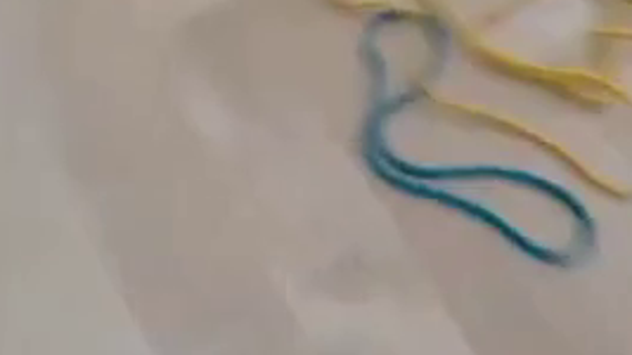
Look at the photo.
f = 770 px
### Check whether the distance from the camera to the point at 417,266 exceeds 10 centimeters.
Yep.

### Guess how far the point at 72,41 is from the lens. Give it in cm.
Approx. 29.3 centimeters.

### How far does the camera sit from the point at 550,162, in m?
Approx. 0.293 meters.

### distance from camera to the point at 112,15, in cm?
Approx. 30.3 centimeters.

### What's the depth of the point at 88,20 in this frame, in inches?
Approx. 11.8 inches.

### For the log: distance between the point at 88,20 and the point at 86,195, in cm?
Approx. 8.2 centimeters.

